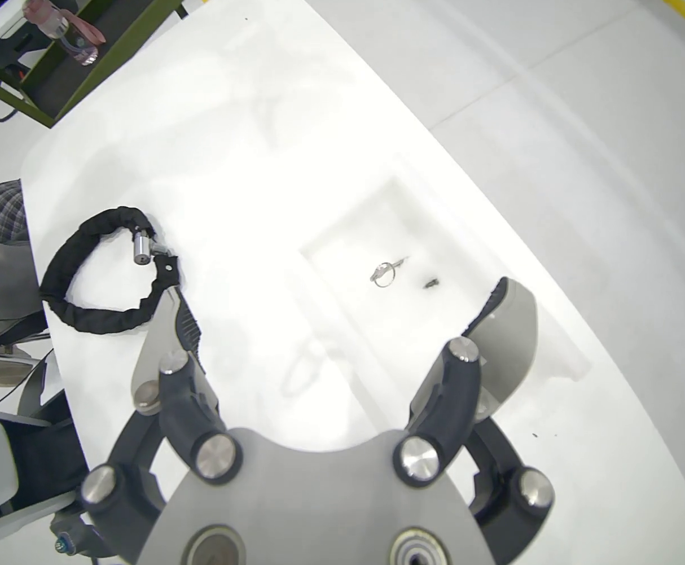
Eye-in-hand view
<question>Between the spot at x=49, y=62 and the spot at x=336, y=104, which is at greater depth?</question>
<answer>the spot at x=49, y=62</answer>
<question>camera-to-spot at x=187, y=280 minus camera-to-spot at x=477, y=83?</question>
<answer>about -604 mm</answer>
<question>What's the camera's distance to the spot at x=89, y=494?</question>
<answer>about 61 mm</answer>
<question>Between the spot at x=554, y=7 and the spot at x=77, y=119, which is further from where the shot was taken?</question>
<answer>the spot at x=554, y=7</answer>
